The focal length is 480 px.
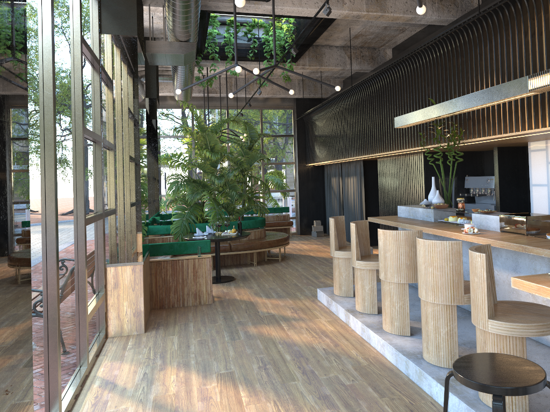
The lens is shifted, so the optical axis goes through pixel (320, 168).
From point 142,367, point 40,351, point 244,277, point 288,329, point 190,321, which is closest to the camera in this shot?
point 40,351

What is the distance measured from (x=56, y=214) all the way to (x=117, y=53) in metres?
2.56

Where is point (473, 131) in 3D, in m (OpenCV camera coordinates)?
(1.92, -0.46, 6.00)

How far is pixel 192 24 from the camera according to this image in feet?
18.9

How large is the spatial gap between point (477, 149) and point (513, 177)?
89cm

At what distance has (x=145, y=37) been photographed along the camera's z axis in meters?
9.09

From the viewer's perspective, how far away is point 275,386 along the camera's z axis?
12.3 feet

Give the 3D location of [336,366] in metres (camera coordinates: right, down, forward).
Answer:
(0.14, 1.71, 4.11)

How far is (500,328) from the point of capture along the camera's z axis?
2.89m

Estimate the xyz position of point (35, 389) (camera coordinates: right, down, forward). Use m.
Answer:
(-1.72, 1.34, 2.87)

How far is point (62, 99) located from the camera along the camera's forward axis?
372 centimetres

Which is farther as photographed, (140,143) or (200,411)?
(140,143)

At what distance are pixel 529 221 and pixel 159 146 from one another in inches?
301

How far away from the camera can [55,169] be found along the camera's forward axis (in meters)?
3.22

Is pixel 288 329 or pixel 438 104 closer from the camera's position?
pixel 288 329

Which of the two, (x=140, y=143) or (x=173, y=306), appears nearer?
(x=140, y=143)

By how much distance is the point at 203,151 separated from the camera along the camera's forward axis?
956 cm

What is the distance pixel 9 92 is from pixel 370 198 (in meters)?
10.2

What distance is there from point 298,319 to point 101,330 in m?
2.11

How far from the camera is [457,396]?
10.4 ft

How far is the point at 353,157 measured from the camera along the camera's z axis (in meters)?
10.3

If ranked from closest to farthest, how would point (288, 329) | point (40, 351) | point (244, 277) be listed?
point (40, 351) → point (288, 329) → point (244, 277)

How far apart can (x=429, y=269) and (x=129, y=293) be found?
10.9 ft
